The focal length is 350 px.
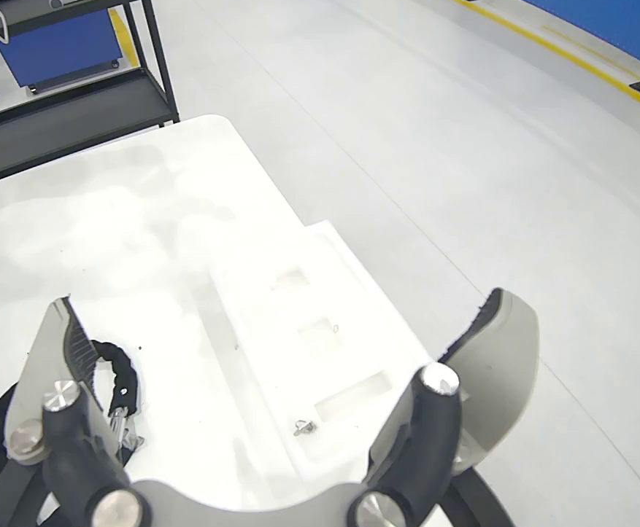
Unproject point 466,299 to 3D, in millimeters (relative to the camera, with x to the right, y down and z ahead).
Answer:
(494, 125, 1274)

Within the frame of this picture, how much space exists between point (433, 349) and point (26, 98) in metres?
2.583

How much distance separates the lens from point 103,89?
1197 millimetres

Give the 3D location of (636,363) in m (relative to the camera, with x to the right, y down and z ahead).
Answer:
(1.021, 0.322, 1.201)

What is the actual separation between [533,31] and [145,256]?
10.284 feet

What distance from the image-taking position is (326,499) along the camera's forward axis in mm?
61

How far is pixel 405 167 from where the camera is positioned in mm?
1640

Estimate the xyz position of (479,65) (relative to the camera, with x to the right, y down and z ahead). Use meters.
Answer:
(0.951, -1.188, 2.253)

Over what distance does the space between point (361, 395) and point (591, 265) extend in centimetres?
140.4

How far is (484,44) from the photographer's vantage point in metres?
2.429

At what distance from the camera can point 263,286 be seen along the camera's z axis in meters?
0.479

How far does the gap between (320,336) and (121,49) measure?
251.4 cm

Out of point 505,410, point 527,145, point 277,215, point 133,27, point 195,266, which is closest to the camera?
point 505,410

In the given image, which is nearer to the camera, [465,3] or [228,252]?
[228,252]

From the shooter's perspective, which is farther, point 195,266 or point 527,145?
point 527,145

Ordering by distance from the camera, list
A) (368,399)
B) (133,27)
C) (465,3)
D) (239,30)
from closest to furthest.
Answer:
(368,399) < (133,27) < (239,30) < (465,3)

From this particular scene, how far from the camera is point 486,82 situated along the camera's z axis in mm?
2143

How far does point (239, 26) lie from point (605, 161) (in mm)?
2298

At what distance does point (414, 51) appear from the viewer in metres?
2.296

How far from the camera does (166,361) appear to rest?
0.437 meters

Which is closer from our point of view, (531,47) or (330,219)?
(330,219)

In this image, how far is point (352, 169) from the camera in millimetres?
1598

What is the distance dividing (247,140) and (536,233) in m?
1.295
